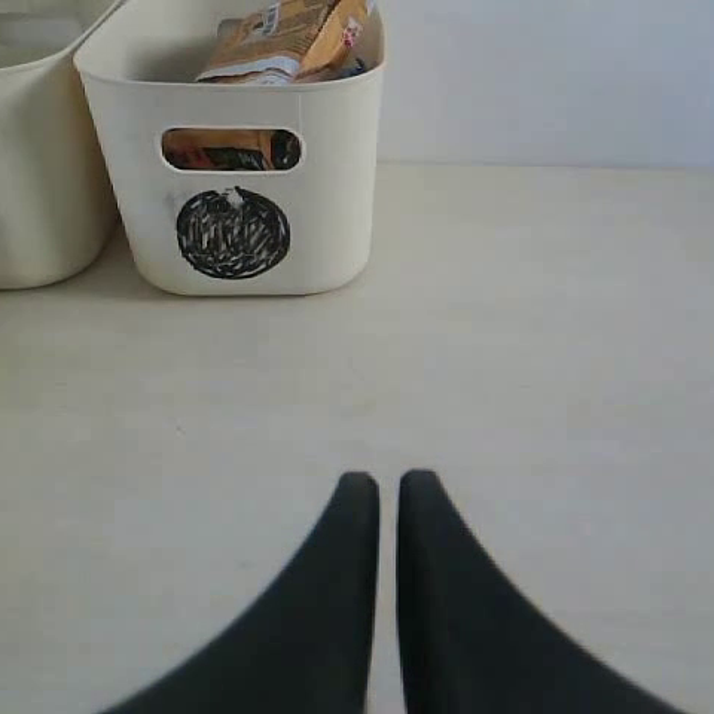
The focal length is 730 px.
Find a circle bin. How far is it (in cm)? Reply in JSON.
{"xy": [319, 195], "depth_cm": 43.6}
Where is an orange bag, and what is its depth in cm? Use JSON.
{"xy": [281, 36], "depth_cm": 49.7}
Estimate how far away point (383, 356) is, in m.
0.438
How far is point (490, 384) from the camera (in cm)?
42.0
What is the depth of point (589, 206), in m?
0.612
